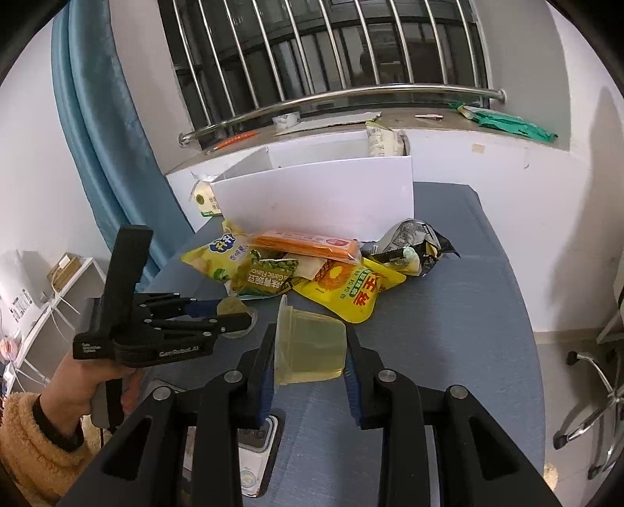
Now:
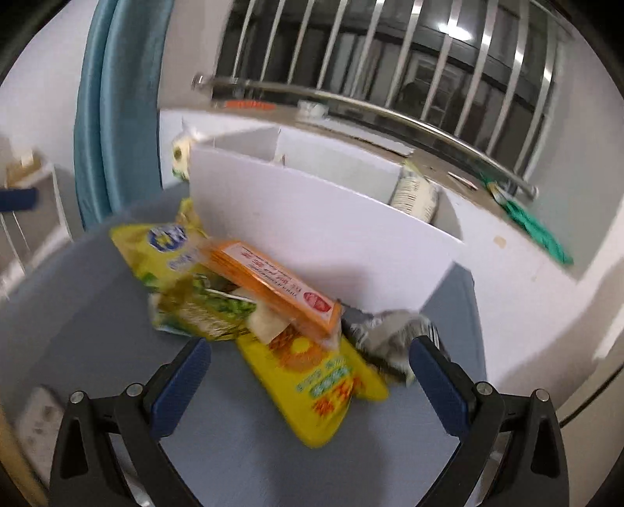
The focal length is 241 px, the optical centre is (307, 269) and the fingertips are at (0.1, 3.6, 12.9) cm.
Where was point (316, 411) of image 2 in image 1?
[357, 303]
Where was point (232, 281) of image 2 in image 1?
[275, 250]
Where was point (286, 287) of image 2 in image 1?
[312, 240]
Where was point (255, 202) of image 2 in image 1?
[271, 200]
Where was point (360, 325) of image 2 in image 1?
[373, 245]
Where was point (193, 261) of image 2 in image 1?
[245, 250]
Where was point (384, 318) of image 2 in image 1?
[387, 233]
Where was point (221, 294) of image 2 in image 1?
[271, 260]
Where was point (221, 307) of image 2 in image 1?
[274, 266]
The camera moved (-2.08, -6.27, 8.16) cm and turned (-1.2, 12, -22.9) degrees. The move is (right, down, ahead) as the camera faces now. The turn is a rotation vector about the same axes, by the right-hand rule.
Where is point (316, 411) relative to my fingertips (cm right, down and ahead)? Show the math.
Same point in image 1: (357, 303)
Lens distortion: too large to triangulate
Depth ≈ 14.3 cm
Right of the camera ≈ 0.6 cm
Down from the camera ≈ 9.7 cm
Offset = (right, down, depth) - fingertips = (0.6, 9.7, 14.3) - (0.1, 3.6, 12.9) = (0.5, 6.1, 1.4) cm
If I closed now, would that point be between the fingertips? no
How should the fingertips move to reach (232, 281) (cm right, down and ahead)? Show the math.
Same point in image 1: (275, 250)
Lens distortion: small
With the camera's turn undone = (275, 250) rotated by (1.2, -12, 22.9) degrees = (234, 222)
Disparity in y = 222 - 281 = -59 px
Pixels from centre = 222 - 269 = -47 px
Depth = (focal length × move down - pixels from centre × move ahead) / disparity = (241 × (-6.27) - (-47) × 8.16) / (-59) = (-1511.07 - (-383.52)) / (-59) = -1127.55 / (-59) = 19.1 cm
Right of the camera ≈ -6.2 cm
Down from the camera ≈ 1.0 cm
Offset = (right, down, depth) - fingertips = (-6.2, 1.0, 19.1) - (0.1, 3.6, 12.9) = (-6.3, -2.6, 6.2) cm
If I closed now, would that point be between the fingertips? no
